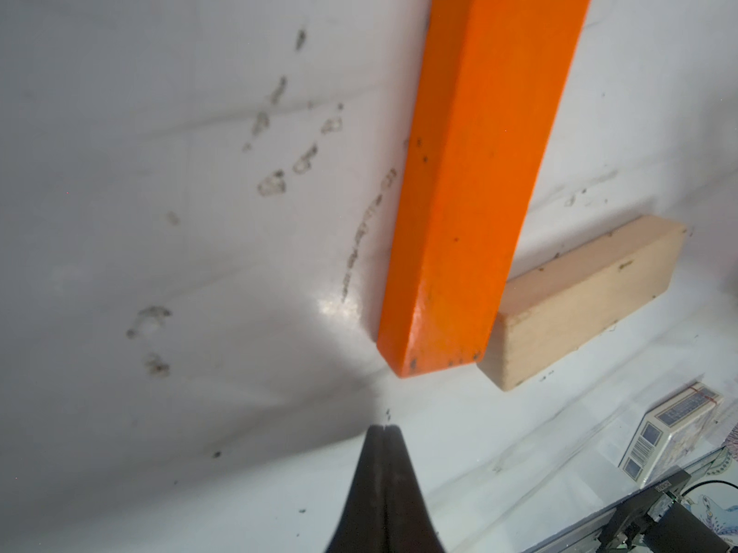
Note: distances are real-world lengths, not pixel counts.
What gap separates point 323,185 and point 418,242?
0.075ft

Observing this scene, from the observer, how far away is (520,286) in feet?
0.310

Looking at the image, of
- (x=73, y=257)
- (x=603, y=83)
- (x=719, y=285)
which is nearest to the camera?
(x=73, y=257)

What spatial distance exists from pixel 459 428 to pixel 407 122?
4.32 inches

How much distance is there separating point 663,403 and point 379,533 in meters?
0.301

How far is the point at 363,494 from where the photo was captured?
6.9 centimetres

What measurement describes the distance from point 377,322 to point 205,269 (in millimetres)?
44

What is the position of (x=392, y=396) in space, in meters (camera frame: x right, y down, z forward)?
(0.008, 0.036, 0.101)

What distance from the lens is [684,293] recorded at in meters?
0.167

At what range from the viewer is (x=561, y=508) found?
234 mm

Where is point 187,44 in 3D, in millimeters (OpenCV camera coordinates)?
(-28, -33, 48)

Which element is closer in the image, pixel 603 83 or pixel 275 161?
pixel 275 161

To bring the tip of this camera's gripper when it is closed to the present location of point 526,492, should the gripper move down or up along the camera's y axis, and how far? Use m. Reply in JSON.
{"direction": "down", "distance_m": 0.075}

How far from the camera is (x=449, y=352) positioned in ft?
0.264

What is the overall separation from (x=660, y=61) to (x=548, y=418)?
0.146 metres

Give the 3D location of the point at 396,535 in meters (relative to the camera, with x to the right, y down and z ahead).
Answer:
(0.005, 0.046, 0.059)

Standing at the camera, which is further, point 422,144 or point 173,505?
point 173,505

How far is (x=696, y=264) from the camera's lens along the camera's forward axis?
6.14 inches

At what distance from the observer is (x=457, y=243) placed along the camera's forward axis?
0.068 meters

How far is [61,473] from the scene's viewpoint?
0.224ft

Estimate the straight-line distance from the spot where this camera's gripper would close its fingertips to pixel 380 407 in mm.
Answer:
10

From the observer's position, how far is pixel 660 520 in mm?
347

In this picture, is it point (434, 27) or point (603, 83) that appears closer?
point (434, 27)

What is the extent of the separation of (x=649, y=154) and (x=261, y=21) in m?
0.126

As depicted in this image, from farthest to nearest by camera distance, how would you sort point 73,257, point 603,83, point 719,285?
point 719,285
point 603,83
point 73,257

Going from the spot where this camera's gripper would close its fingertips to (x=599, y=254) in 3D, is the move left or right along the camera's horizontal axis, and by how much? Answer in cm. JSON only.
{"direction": "right", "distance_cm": 7.3}

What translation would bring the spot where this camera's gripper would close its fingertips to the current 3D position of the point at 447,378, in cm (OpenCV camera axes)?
(2.3, -1.5, 1.3)
